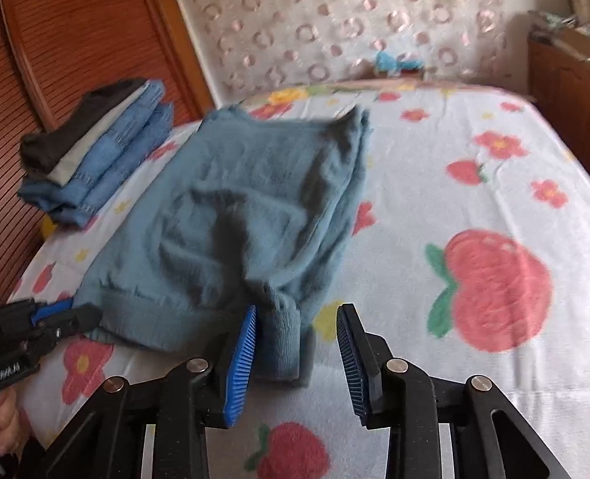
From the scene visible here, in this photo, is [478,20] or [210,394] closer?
[210,394]

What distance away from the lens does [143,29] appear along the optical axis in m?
0.942

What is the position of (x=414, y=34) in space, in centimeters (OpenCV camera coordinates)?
(79.6, -138.1, 157.2)

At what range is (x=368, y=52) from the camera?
1780mm

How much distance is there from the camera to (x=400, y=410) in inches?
2.53

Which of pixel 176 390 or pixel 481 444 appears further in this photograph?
pixel 176 390

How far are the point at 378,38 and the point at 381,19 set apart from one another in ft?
0.495

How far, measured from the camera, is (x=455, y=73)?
5.372 feet

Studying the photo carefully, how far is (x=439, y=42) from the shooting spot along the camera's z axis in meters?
1.540

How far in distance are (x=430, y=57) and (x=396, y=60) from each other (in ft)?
0.783

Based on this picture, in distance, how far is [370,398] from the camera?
0.071 meters

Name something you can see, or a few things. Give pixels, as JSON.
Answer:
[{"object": "pants", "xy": [242, 220]}]

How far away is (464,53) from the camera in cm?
151.6

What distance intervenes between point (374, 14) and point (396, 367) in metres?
2.193

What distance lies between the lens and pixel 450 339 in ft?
0.501

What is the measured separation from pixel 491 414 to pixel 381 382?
33mm

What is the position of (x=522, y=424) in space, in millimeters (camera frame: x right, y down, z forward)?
(57, 46, 49)

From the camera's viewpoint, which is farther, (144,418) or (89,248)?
(89,248)
